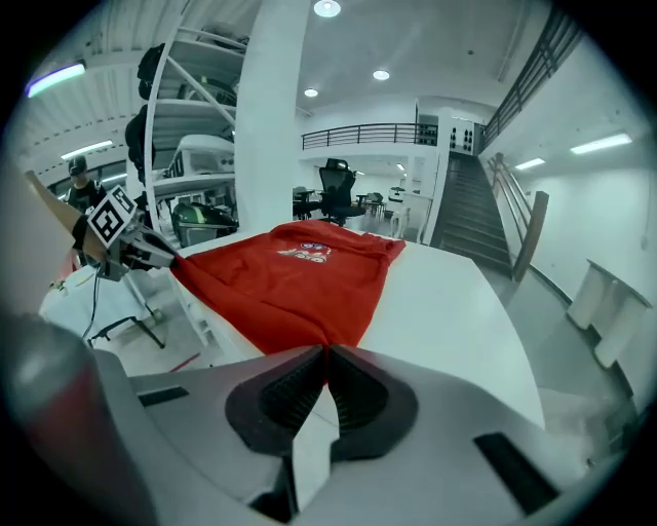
**Question:** How far from the camera would you say point (x=443, y=268) is (meters)? Digits only.
**Answer:** 0.363

**Question:** Camera-to-point (x=458, y=257) range (meters)? Digits only.
**Answer:** 0.453

**Question:** Looking at this photo, what's the depth of point (x=321, y=240) (meters)? Digits only.
**Answer:** 0.437

**Question:** Work out how far point (x=222, y=241) is from the camera's viewpoint. Use meters. Digits only.
**Answer:** 0.464

